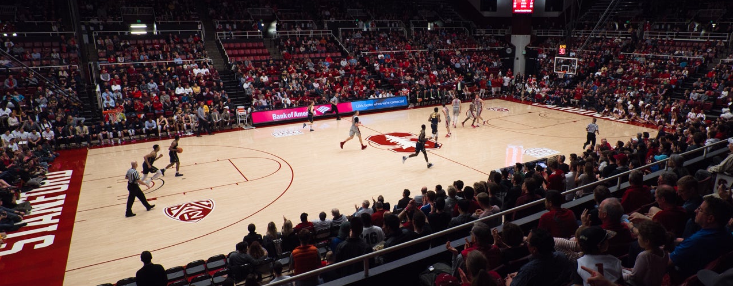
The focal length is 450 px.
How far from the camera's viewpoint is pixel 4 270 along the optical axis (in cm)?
920

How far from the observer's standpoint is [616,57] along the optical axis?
28.8m

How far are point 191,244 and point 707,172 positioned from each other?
9.97 metres

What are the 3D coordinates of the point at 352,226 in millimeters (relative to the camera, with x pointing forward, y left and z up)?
(5814, 171, -1076)

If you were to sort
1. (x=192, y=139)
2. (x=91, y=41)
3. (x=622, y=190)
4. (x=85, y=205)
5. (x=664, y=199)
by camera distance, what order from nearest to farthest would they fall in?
(x=664, y=199) < (x=622, y=190) < (x=85, y=205) < (x=192, y=139) < (x=91, y=41)

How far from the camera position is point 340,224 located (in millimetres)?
8595

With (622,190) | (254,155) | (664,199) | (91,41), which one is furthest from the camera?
(91,41)

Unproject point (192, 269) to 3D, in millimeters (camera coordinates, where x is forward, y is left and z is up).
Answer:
(7878, 2915, -2136)

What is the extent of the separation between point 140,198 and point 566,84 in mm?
26614

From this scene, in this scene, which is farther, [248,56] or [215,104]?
[248,56]

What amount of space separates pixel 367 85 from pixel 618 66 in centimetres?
1625

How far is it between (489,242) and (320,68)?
82.1ft

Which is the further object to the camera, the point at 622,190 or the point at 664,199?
the point at 622,190

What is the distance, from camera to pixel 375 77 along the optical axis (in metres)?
30.2

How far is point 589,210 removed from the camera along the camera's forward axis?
515 cm

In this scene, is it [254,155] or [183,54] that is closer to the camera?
[254,155]

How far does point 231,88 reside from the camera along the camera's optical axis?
84.1ft

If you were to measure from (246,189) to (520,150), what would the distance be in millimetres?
9941

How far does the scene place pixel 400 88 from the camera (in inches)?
1142

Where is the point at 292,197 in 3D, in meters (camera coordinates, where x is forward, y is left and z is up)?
(12.55, 1.99, -1.50)

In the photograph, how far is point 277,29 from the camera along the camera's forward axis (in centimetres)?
3081

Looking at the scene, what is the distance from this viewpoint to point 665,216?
4.38m

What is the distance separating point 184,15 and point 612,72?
27.4 m
